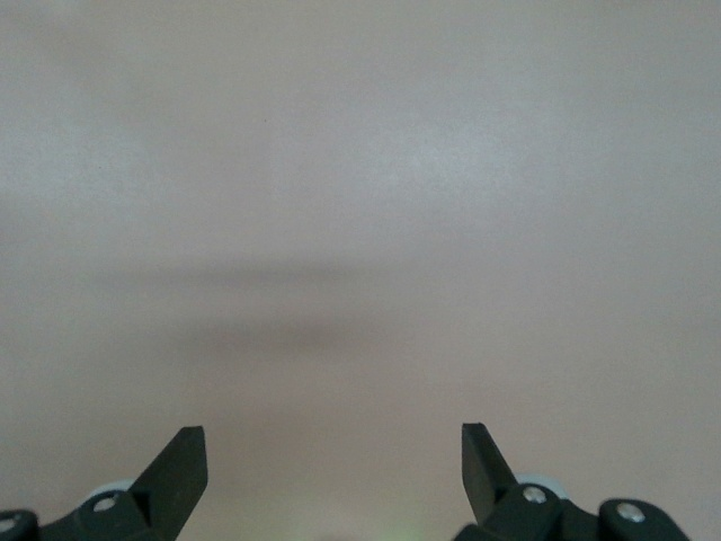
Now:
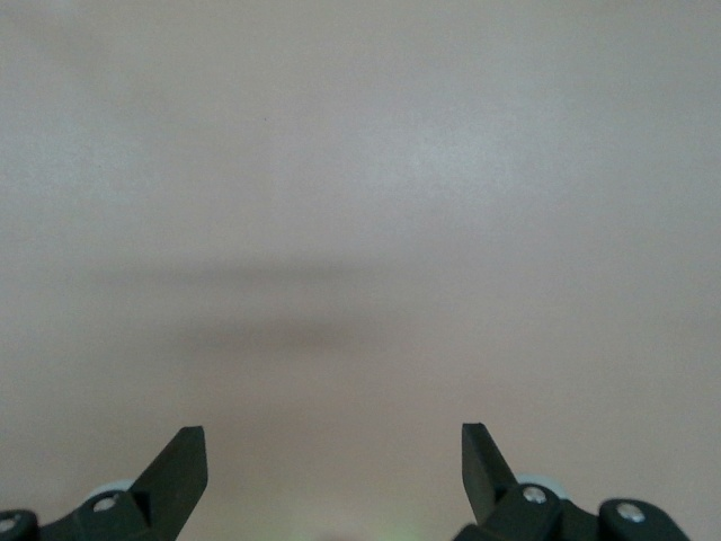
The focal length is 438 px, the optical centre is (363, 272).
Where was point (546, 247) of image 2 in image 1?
[546, 248]
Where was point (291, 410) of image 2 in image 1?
[291, 411]
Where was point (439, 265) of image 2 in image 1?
[440, 266]
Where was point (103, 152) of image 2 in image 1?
[103, 153]
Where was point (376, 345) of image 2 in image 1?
[376, 346]
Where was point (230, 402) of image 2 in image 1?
[230, 403]
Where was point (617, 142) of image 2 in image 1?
[617, 143]
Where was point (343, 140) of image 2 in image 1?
[343, 141]
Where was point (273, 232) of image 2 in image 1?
[273, 233]
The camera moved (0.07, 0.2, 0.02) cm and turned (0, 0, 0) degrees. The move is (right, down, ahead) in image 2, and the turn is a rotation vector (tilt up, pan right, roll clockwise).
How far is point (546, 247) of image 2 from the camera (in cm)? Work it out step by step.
Match in image 1: (546, 248)
Lens distortion: small
Without the rotation = (546, 248) rotated by (0, 0, 0) degrees = (546, 248)
Shift in y = 248 - 247 = 1 px, too small to triangulate
Depth ≈ 61.2 cm
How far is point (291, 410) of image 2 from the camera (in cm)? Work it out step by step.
Match in image 1: (291, 411)
Lens distortion: small
Without the rotation = (291, 411) rotated by (0, 0, 0) degrees = (291, 411)
Shift in y = 411 - 410 = 1 px, too small to triangulate
Depth ≈ 66.9 cm
